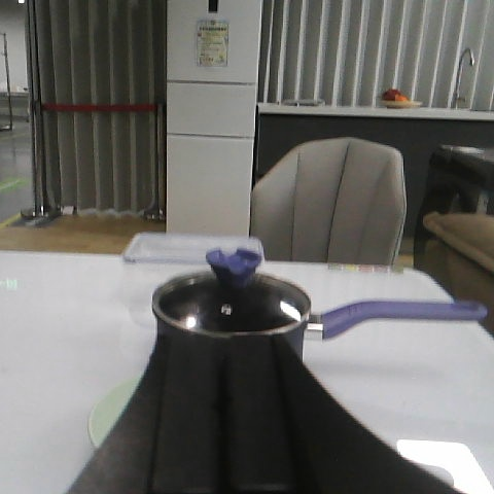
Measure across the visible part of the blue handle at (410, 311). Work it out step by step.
Actual size ≈ 16.6 cm
Edge pixels: (322, 322), (481, 303)
Size in pixels = √((481 - 322)² + (322 - 303)²) = 160 px
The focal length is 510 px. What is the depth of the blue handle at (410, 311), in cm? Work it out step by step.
Distance from the camera = focal length × actual size / size in pixels = 510 × 16.6 / 160 = 52.9 cm
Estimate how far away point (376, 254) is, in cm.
153.2
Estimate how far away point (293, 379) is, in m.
0.10
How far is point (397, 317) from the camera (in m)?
0.53
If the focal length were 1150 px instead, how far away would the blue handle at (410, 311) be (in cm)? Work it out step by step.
Distance from the camera = focal length × actual size / size in pixels = 1150 × 16.6 / 160 = 119.3 cm
